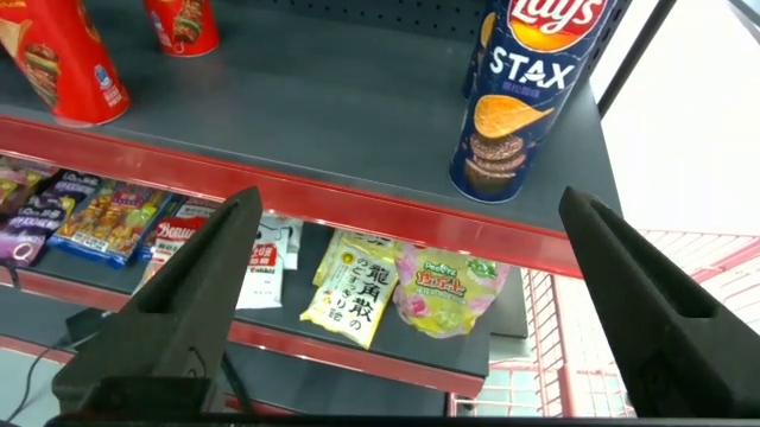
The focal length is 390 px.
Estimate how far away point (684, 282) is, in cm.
8.4
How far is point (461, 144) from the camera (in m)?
0.32
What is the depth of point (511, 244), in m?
0.34
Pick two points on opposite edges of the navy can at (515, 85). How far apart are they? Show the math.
Actual size ≈ 6.0 cm
Endpoints: (479, 68), (561, 108)
Size in pixels = √((561 - 479)² + (108 - 68)²) = 91 px
